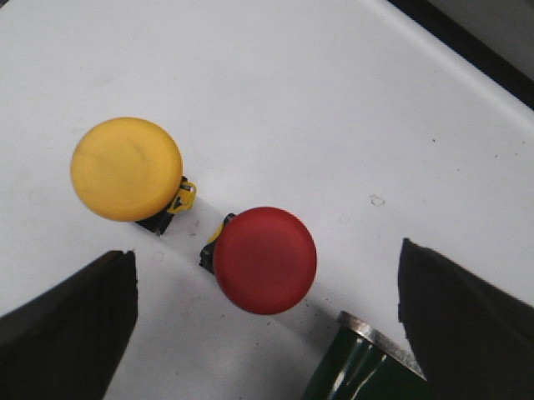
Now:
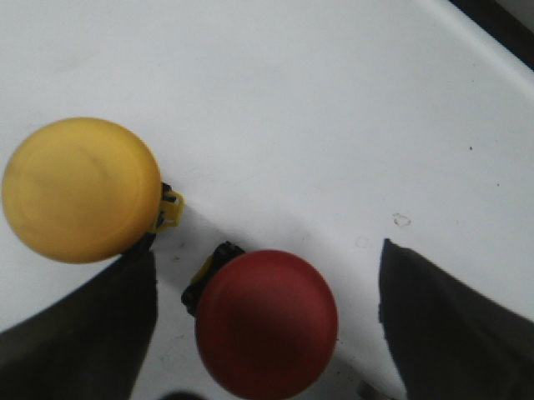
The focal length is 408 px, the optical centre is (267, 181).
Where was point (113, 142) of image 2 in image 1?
[151, 132]
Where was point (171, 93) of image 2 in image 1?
[184, 102]
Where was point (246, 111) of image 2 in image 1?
[245, 114]
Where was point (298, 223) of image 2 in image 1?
[291, 205]
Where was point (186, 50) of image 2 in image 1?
[195, 67]
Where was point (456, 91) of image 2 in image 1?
[420, 94]
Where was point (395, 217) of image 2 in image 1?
[372, 198]
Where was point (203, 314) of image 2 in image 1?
[218, 253]
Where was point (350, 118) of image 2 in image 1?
[331, 118]
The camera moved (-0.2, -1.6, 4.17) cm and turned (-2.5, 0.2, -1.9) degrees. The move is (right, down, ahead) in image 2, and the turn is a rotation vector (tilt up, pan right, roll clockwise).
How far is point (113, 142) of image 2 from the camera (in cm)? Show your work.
Match in image 1: (151, 132)
Lens distortion: small
Corrected for the turn = (151, 132) rotated by (2.5, -0.2, 1.9) degrees = (151, 110)
Shift in x = 151 - 113 = 38 px
Pixels from centre = 151 - 267 = -116 px
Depth = (focal length * move right - pixels from centre * move ahead) / shift = (408 * (-0.2) - (-116) * 4.17) / 38 = (-81.6 - (-483.72)) / 38 = 402.12 / 38 = 10.6 cm
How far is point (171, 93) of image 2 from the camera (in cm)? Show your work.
Match in image 1: (184, 102)
Lens distortion: small
Corrected for the turn = (184, 102) rotated by (2.5, -0.2, 1.9) degrees = (185, 81)
Shift in x = 185 - 171 = 14 px
Pixels from centre = 185 - 267 = -82 px
Depth = (focal length * move right - pixels from centre * move ahead) / shift = (408 * (-0.2) - (-82) * 4.17) / 14 = (-81.6 - (-341.94)) / 14 = 260.34 / 14 = 18.6 cm
